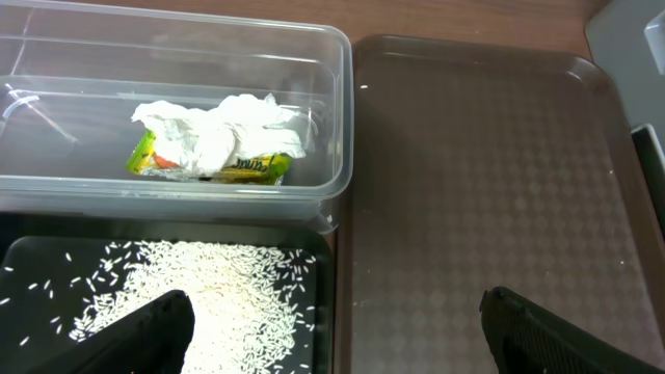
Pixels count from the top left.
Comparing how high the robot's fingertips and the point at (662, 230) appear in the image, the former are lower.
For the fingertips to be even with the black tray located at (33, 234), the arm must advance 6.0 in.
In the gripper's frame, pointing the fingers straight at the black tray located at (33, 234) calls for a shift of 9.5 in to the left and 3.2 in down.
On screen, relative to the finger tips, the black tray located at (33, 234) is higher.
